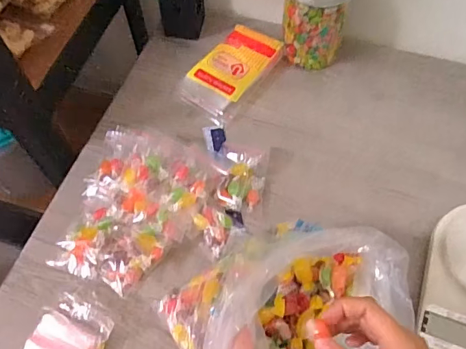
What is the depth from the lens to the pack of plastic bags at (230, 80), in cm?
63.4
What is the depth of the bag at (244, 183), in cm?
55.0
